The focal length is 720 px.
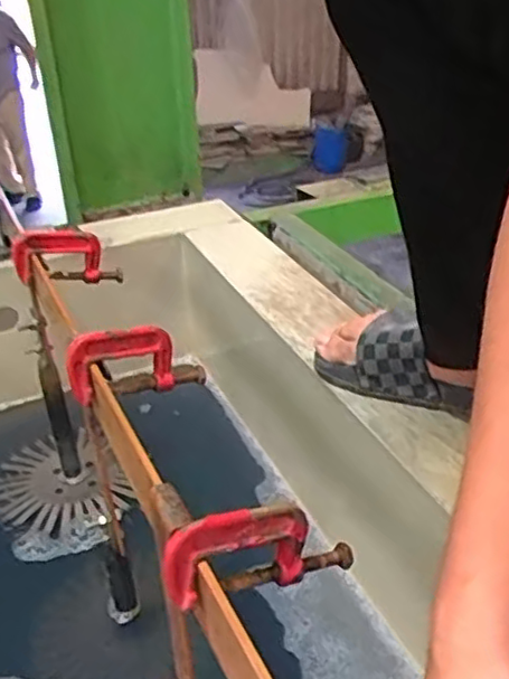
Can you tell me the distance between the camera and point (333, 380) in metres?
0.741

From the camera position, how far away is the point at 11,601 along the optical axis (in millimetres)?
791

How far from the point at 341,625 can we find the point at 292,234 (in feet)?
1.891

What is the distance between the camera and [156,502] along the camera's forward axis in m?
0.442

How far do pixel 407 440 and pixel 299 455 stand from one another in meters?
0.270

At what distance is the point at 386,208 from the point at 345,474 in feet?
1.689

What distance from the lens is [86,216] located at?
139.2 centimetres

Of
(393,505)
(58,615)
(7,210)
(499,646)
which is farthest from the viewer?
(7,210)

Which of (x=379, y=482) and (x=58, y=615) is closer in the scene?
(x=58, y=615)

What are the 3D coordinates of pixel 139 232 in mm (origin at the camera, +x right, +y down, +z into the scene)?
(-174, -162, 1107)

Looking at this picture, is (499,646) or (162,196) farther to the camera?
(162,196)

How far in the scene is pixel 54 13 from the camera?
1.395 meters

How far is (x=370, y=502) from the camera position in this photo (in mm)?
923

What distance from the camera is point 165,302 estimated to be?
113.8 centimetres

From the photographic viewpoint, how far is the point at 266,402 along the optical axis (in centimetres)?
93.0

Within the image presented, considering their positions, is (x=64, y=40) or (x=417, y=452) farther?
(x=64, y=40)

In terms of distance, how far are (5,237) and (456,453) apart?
0.709 meters

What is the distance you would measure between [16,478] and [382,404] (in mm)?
537

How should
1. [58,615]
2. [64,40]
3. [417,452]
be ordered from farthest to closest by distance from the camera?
[64,40]
[58,615]
[417,452]

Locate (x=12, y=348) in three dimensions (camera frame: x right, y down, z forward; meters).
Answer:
(-0.366, 0.014, 1.102)

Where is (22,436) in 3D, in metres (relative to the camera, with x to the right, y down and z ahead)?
(-0.368, 0.155, 1.149)

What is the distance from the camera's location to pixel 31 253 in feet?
2.557

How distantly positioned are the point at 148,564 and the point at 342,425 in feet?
0.989
